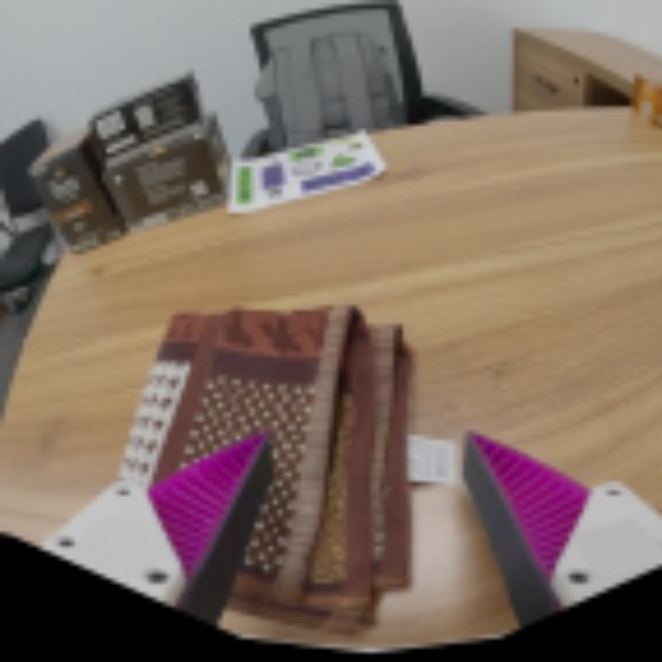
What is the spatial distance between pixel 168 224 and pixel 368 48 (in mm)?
688

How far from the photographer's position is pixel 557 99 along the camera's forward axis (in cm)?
91.2

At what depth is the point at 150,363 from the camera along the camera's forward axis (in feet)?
1.094

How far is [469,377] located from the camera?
0.269 metres

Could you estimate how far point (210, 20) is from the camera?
1.133m

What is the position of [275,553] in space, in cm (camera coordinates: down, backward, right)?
(11.9, -19.2, -3.2)

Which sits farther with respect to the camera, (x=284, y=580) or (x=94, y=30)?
(x=94, y=30)

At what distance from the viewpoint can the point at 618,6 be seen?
2.680 feet

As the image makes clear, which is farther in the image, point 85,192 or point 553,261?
point 85,192

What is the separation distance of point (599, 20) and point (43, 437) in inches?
77.68

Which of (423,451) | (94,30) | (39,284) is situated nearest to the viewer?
(423,451)

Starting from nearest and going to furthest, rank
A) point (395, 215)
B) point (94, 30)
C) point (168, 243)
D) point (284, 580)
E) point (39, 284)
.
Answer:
point (284, 580) < point (395, 215) < point (168, 243) < point (94, 30) < point (39, 284)

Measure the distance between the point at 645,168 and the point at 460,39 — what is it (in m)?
1.353

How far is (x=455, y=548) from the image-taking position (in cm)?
20.2

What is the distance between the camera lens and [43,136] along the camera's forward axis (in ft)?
4.010

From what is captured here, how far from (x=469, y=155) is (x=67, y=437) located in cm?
54.2

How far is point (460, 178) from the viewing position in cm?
42.0

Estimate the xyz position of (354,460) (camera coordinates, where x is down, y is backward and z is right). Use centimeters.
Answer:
(7.3, -21.9, 1.2)

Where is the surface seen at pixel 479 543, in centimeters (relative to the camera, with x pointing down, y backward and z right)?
(12.7, -20.0, 8.1)

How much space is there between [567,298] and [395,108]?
2.507ft

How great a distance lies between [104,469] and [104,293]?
0.219 metres

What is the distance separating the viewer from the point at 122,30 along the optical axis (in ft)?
3.505
